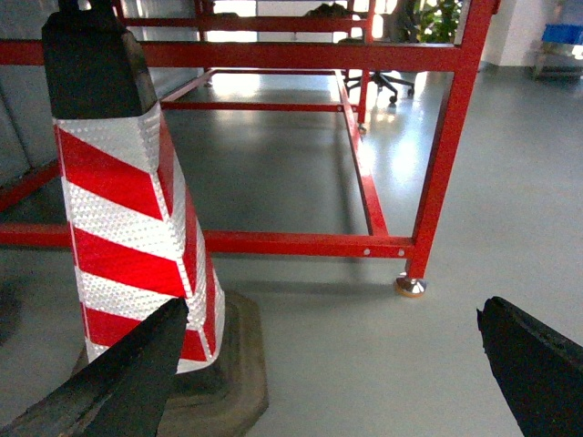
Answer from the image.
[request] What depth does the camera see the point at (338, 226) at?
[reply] Maybe 45.8 inches.
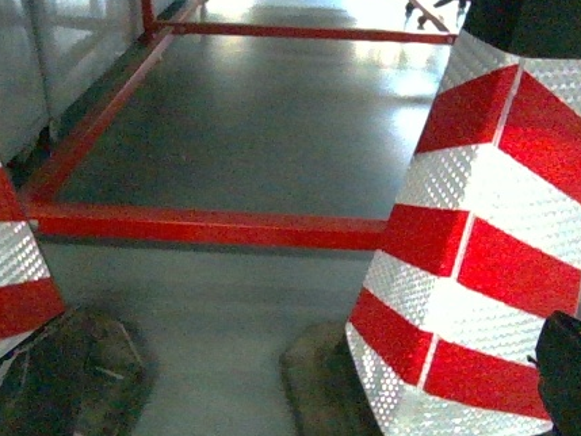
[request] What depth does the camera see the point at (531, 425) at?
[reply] Maybe 23.9 inches.
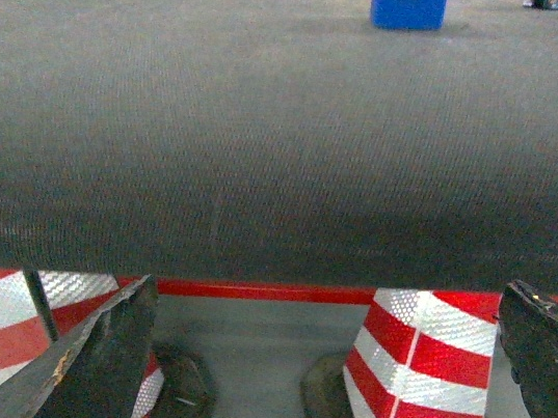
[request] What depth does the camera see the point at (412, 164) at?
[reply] Maybe 6.1 inches.
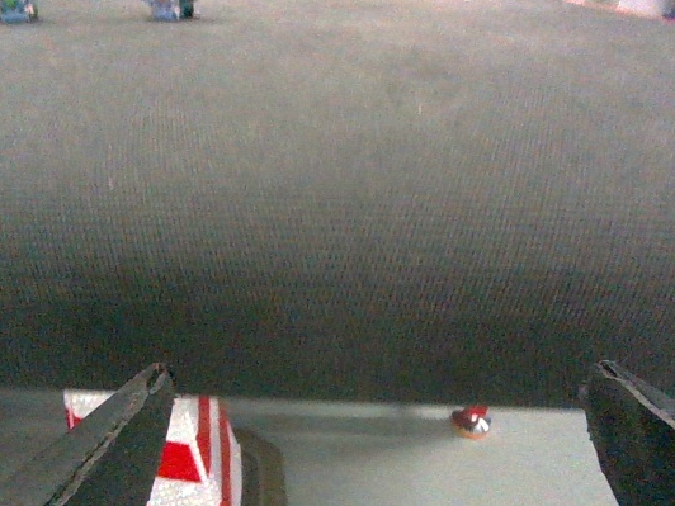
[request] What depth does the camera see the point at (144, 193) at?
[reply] Maybe 5.6 inches.
